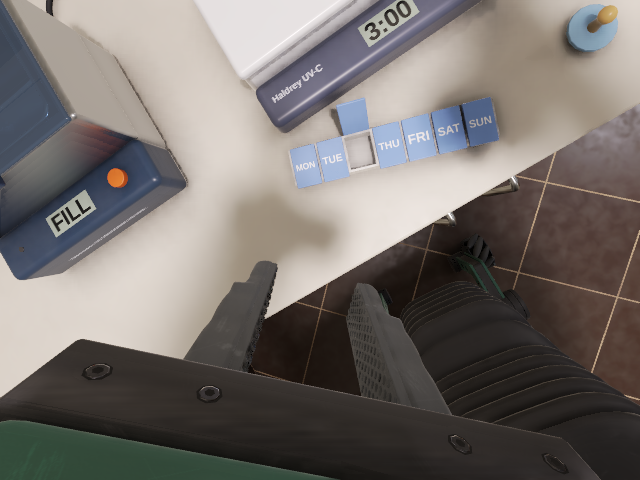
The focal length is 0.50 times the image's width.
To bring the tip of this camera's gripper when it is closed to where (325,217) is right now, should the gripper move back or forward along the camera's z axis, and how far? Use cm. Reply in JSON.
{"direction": "forward", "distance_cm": 16.4}

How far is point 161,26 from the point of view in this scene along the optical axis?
1.188 ft

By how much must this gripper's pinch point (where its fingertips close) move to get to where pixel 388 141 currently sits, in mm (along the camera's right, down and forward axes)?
(69, -123, 129)

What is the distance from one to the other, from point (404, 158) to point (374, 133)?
37 millimetres

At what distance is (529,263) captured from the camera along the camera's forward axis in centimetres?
111.7

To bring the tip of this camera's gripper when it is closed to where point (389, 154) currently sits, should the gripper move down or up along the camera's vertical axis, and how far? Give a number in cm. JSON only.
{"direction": "up", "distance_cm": 11.1}

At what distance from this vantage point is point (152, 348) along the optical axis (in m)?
0.390

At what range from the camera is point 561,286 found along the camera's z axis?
1.106m

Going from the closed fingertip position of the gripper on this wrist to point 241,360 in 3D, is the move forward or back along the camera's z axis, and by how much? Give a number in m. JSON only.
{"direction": "back", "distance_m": 0.092}

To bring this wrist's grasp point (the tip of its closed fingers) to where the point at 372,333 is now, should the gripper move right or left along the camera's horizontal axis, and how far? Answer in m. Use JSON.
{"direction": "right", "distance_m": 0.025}

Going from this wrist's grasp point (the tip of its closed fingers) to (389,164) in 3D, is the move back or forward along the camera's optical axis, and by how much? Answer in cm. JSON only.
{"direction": "forward", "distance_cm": 13.1}

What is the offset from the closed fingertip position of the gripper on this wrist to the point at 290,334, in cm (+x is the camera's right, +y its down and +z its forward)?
(-10.9, 33.4, 108.1)

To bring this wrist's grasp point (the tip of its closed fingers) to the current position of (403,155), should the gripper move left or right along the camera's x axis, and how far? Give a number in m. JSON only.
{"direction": "right", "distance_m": 0.083}

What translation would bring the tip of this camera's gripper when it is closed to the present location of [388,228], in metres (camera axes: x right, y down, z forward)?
(0.075, -0.041, 0.155)

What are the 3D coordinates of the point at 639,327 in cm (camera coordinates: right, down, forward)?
(104.8, 28.7, 107.8)

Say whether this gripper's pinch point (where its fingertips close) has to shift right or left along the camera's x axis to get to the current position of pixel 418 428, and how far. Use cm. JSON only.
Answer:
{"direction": "right", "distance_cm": 2.4}

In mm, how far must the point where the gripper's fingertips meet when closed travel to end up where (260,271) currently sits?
37

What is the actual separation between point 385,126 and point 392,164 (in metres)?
0.036

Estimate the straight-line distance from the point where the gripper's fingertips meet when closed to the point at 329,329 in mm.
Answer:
1100

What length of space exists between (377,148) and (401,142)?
2.3cm
